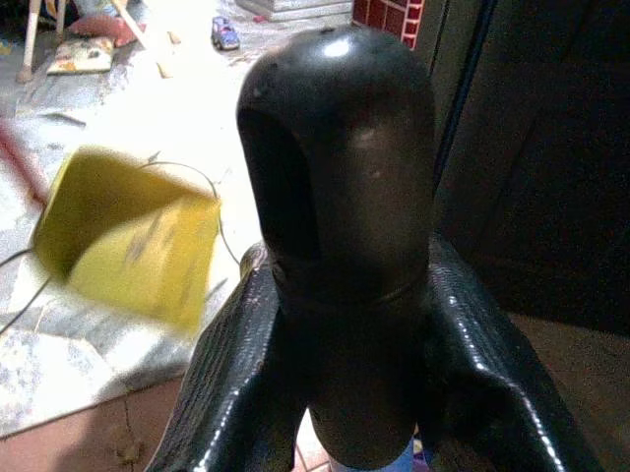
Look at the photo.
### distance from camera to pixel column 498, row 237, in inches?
34.4in.

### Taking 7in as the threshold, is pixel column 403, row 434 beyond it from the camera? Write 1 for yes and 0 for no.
0

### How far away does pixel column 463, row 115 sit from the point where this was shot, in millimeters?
717mm.

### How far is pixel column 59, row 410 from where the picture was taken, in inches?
32.2in.

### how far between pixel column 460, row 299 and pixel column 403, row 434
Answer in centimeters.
3.4cm.

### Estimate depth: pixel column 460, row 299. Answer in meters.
0.064m.

